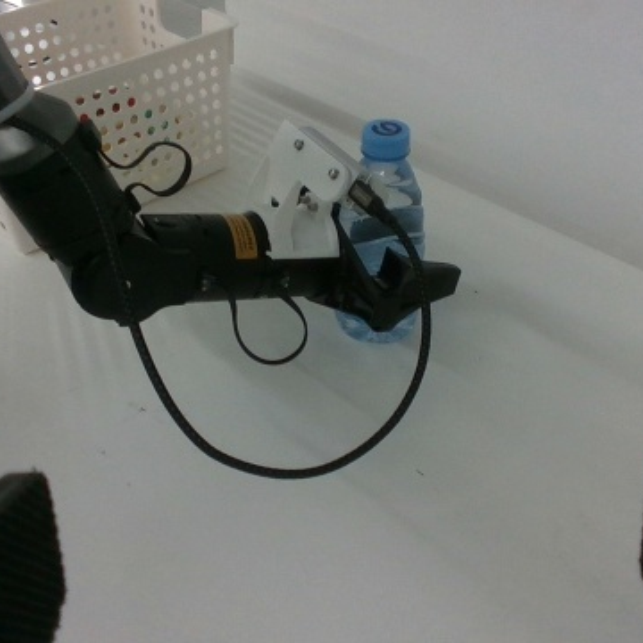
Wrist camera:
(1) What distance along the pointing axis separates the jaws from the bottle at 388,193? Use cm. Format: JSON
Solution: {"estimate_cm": 43.0}
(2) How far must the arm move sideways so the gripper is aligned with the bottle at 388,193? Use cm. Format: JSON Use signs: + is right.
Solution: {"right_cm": 3.6}
